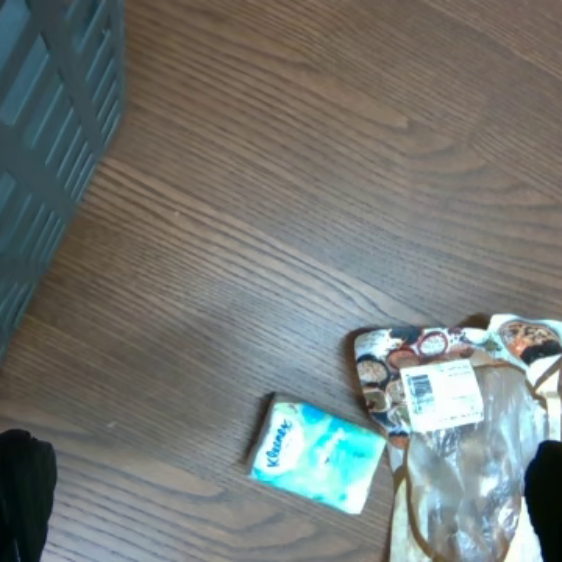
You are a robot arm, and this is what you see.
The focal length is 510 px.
The approach depth from the fingertips to the glossy teal tissue pack is about 6.3 inches.
The arm's lateral step to align the jaws with the glossy teal tissue pack is 0.8 inches right.
